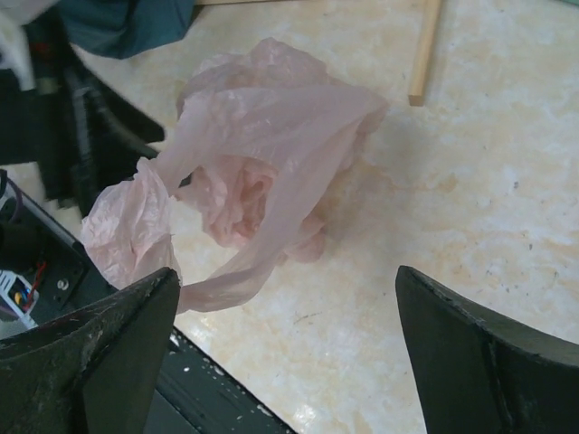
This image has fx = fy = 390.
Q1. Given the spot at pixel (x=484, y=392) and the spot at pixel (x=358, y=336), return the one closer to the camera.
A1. The spot at pixel (x=484, y=392)

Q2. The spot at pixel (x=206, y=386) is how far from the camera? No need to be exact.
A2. 410 mm

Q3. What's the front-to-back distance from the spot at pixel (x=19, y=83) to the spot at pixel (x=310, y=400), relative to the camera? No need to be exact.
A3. 151 mm

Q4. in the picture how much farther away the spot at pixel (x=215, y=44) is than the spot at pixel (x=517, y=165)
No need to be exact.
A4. 158 mm

